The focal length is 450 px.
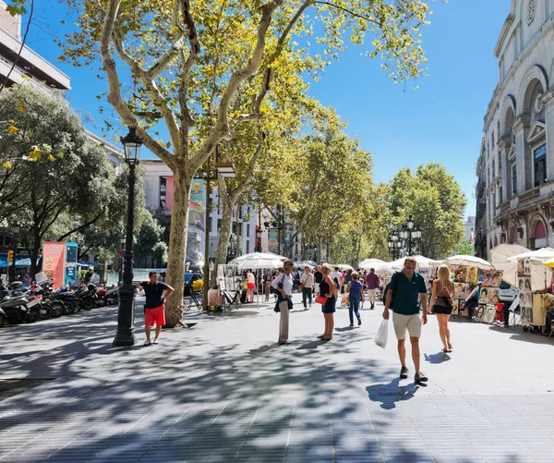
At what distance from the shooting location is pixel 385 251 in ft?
240

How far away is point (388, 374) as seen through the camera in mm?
6492

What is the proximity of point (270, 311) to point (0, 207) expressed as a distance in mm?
14745

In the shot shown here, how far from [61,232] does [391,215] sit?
3359 centimetres

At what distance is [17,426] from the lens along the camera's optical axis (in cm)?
456

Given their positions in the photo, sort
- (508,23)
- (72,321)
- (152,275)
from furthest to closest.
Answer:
1. (508,23)
2. (72,321)
3. (152,275)

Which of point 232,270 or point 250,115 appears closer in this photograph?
point 250,115

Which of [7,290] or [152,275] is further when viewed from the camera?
[7,290]

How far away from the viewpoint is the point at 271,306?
2053cm

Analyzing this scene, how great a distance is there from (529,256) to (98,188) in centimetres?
1884

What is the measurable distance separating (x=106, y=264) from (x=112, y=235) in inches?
319

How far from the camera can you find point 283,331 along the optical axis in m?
9.38

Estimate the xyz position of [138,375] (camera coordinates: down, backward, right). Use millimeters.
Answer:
(2118, -6656, -2043)

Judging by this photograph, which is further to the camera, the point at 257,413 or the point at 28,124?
the point at 28,124

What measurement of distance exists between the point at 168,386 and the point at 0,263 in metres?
32.2

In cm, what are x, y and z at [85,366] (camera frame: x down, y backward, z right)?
(219, -734, -311)

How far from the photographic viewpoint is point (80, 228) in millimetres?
24516

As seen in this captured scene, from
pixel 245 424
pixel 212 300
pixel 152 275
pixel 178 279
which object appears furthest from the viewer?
pixel 212 300

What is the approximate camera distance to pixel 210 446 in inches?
154

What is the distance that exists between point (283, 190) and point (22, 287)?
14614mm

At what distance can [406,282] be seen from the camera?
6285 millimetres

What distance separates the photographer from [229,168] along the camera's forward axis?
15.1 meters

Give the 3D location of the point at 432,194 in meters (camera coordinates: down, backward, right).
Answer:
(-3.82, -46.81, 16.09)
